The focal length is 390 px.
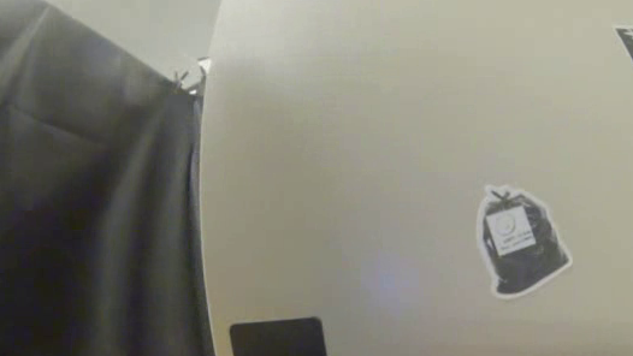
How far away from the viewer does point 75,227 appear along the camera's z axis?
71.4 centimetres

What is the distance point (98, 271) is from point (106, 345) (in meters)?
0.176

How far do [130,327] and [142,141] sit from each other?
0.502 m

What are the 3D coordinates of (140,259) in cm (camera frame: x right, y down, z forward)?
(-41.4, 18.7, 83.0)

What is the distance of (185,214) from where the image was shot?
3.257 feet

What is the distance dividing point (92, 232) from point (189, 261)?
0.942 ft

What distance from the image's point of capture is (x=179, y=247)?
94.2 cm

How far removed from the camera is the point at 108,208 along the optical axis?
0.802 metres

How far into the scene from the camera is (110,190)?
815mm

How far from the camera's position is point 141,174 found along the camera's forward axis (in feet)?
2.978

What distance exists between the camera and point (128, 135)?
2.936 ft

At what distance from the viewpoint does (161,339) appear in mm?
790

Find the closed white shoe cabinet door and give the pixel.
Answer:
(472,263)

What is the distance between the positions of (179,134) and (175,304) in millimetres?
513

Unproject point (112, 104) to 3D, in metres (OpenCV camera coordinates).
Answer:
(-0.505, -0.229, 0.862)
